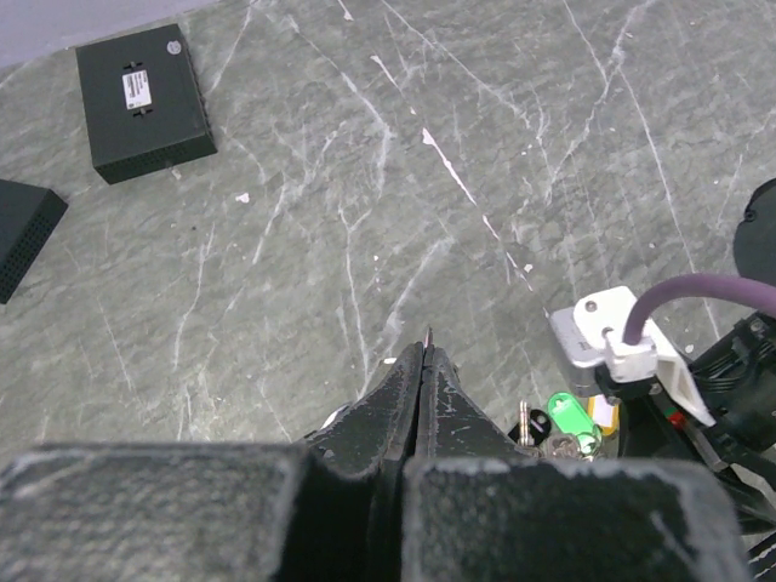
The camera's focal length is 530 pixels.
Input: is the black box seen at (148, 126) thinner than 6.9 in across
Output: Yes.
